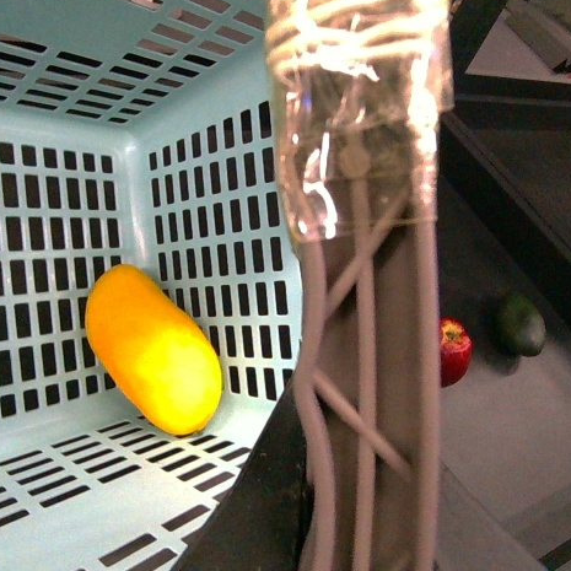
- Listing the dark green fruit at (520, 327) and the yellow mango by position from left to right, someone accidentally reversed the order. Which ended up first, the yellow mango or the dark green fruit at (520, 327)?
- The dark green fruit.
- Suppose the dark green fruit at (520, 327) leans over sideways onto the yellow mango. Which side of the dark green fruit at (520, 327) should be propped, left or right, camera's view?
- Left.
